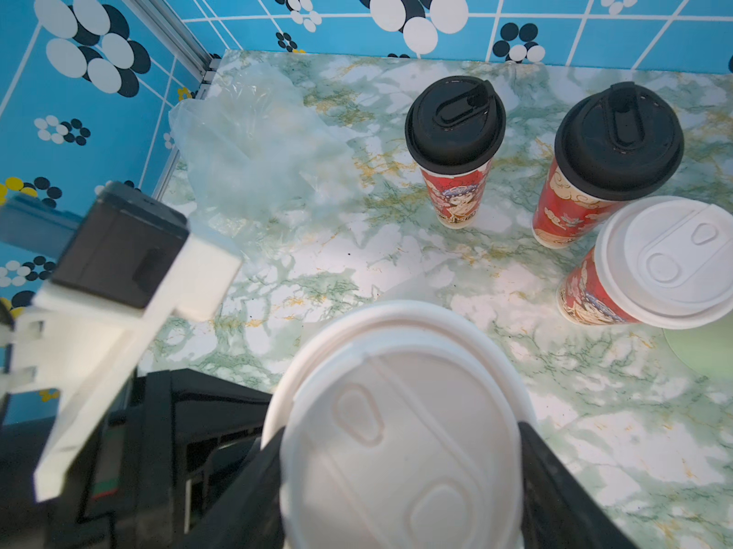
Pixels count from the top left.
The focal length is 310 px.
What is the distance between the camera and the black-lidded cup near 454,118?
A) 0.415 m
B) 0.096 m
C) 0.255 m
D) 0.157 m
C
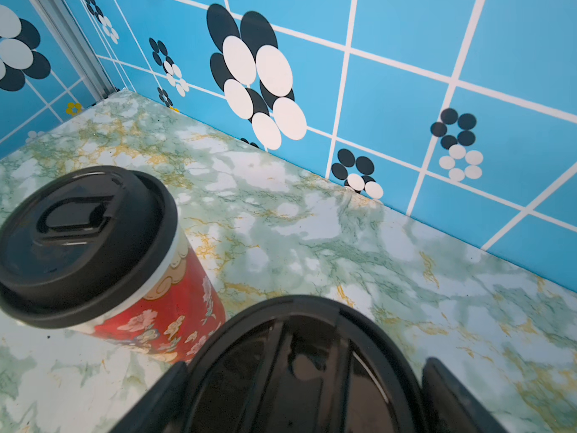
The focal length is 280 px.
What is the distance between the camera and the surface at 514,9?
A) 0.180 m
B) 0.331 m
A
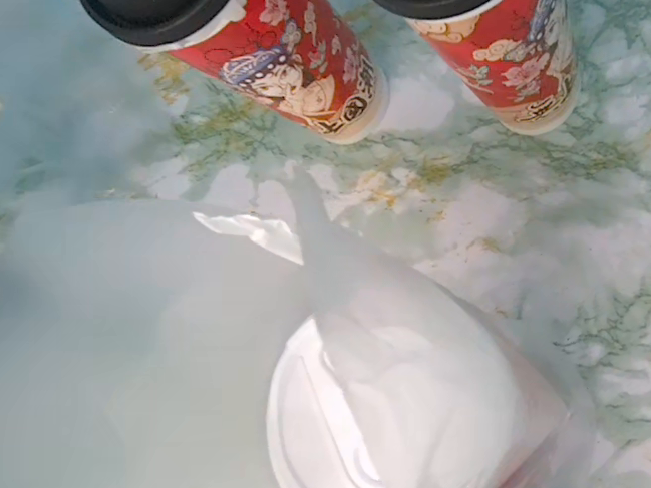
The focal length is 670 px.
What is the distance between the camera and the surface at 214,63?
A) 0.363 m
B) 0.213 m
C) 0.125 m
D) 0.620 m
A
